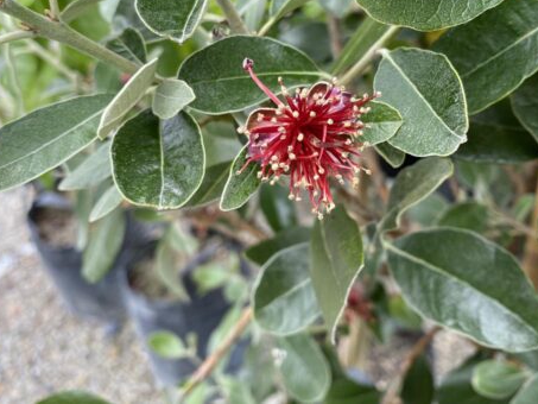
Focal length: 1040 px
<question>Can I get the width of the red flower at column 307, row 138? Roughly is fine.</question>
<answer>4 cm</answer>
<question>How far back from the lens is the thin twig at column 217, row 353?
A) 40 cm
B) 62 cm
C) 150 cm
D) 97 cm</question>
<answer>A</answer>
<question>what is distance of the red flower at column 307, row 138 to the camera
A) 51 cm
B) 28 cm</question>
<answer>B</answer>
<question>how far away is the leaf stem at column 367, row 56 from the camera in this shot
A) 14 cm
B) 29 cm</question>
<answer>B</answer>
